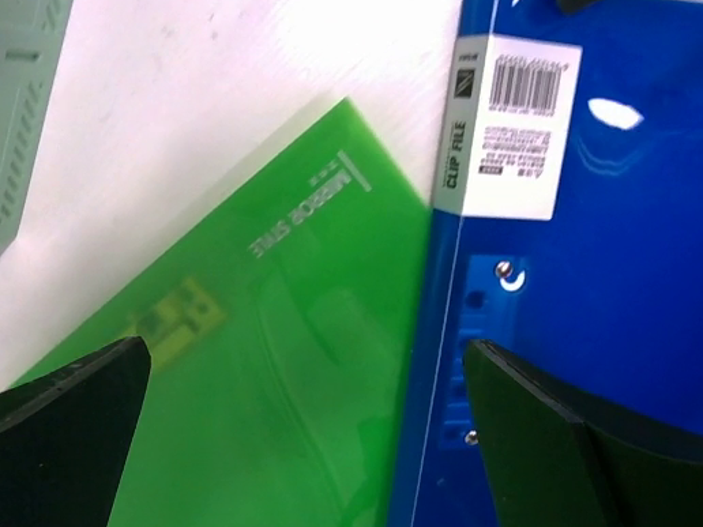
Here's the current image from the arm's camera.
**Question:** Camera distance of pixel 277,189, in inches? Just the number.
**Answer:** 8.8

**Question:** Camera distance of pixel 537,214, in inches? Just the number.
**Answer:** 9.1

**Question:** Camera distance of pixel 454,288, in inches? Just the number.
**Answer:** 9.3

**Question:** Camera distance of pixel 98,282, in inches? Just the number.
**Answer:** 9.5

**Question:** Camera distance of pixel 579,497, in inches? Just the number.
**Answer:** 3.3

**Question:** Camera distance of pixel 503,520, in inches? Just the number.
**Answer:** 4.7

